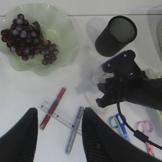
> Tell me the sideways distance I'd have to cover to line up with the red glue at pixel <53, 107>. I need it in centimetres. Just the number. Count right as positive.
-1.5
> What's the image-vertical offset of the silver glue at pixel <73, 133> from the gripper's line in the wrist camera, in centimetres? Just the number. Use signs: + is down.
23.9
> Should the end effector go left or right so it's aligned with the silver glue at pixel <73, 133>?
right
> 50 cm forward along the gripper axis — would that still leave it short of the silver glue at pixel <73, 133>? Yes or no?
No
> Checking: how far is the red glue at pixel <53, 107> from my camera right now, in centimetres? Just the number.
46.6
